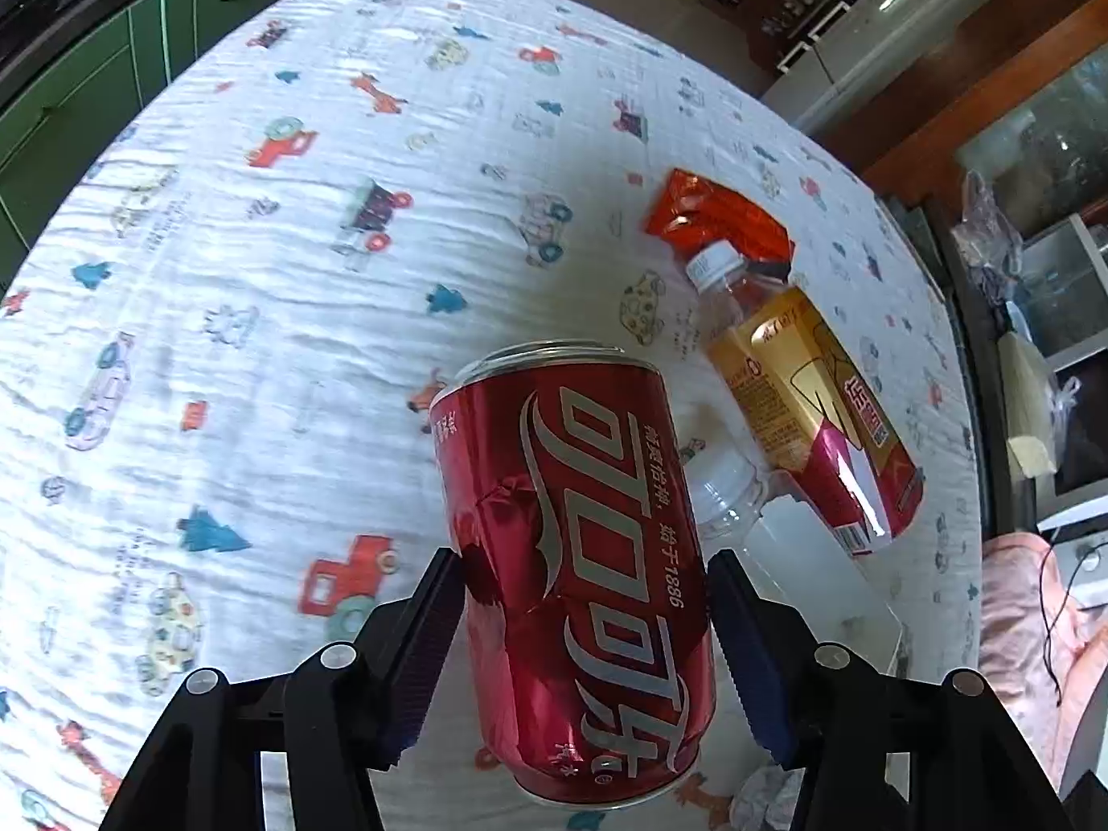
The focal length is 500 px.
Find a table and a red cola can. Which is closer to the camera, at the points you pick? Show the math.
Table: at (221, 274), depth ≈ 17.0 cm
Red cola can: at (583, 557), depth ≈ 10.3 cm
Compare the depths: 10.3 < 17.0
Answer: red cola can
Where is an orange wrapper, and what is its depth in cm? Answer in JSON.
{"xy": [711, 218], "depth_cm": 26.4}
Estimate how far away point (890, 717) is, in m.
0.062
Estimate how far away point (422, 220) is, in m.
0.222
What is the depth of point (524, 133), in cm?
26.9
